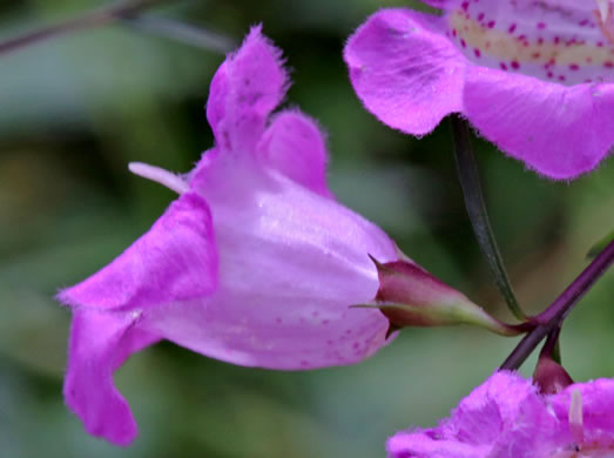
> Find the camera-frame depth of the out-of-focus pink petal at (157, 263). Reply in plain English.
3.7 inches or so.
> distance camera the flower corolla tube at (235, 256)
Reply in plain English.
4.0 inches from the camera.
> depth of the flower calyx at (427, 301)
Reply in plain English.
Looks like 3.9 inches.
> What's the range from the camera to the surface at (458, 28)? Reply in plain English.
It's roughly 4.0 inches from the lens.
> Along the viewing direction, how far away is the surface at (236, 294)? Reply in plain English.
Estimated at 4.0 inches.
